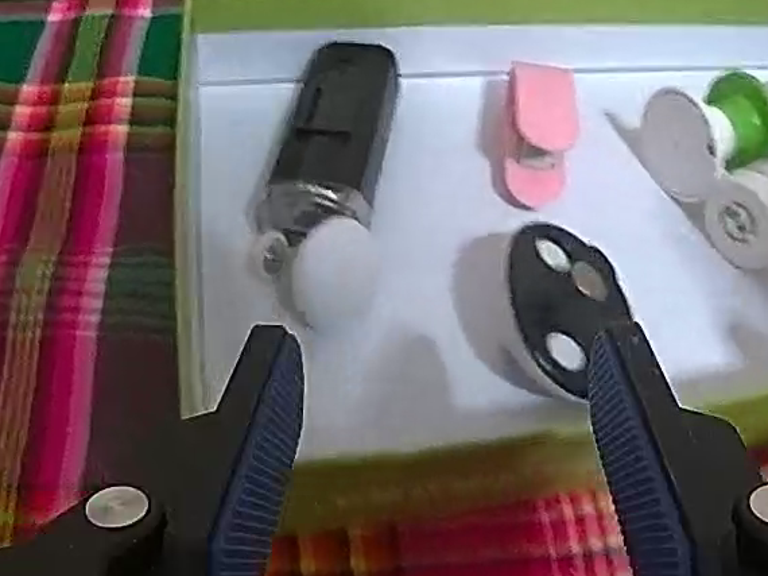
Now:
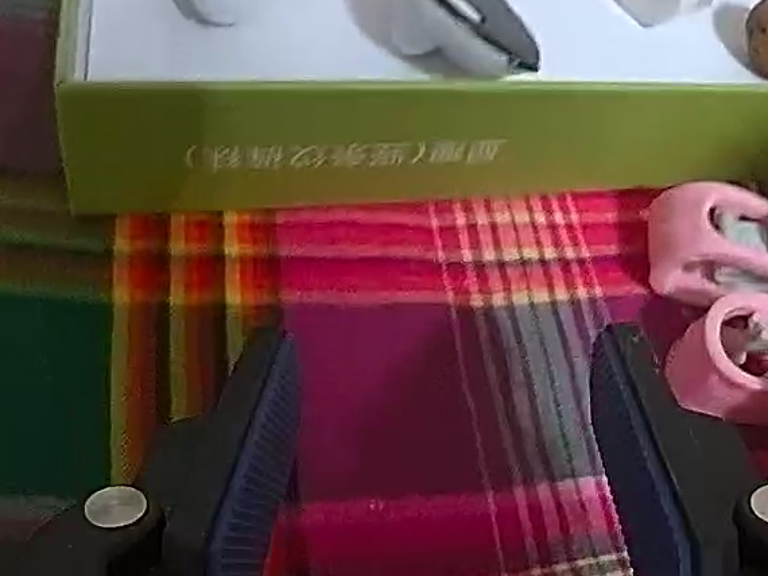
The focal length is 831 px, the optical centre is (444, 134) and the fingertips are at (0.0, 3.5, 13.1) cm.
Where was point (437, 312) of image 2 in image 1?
out of view
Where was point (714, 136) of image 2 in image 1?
out of view
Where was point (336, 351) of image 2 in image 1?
out of view
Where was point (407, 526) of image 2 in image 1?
out of view
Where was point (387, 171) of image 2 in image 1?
[499, 489]
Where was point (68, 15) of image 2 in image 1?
[182, 330]
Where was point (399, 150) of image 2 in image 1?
[510, 472]
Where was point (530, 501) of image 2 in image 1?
out of view
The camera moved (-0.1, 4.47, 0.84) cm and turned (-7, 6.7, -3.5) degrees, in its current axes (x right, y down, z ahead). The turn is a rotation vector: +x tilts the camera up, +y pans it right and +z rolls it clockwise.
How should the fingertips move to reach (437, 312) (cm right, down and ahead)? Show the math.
In image 1: out of view, so can't triangulate
Estimated depth ≈ 15.4 cm
Right of the camera = (x − centre x) × depth / focal length = (437 − 444) × 15.4 / 831 = -0.1 cm
Down from the camera = (y − centre y) × depth / focal length = (312 − 134) × 15.4 / 831 = 3.3 cm
From the fingertips = (right, down, depth) − fingertips = (-0.1, 3.3, 15.4) − (0.0, 3.5, 13.1) = (-0.1, -0.2, 2.3) cm
Between the fingers? no
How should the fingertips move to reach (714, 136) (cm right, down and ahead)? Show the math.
In image 1: out of view, so can't triangulate
Estimated depth ≈ 17.6 cm
Right of the camera ≈ 6.0 cm
Down from the camera ≈ 0.0 cm
From the fingertips = (right, down, depth) − fingertips = (6.0, 0.0, 17.6) − (0.0, 3.5, 13.1) = (6.0, -3.5, 4.5) cm
Between the fingers? no
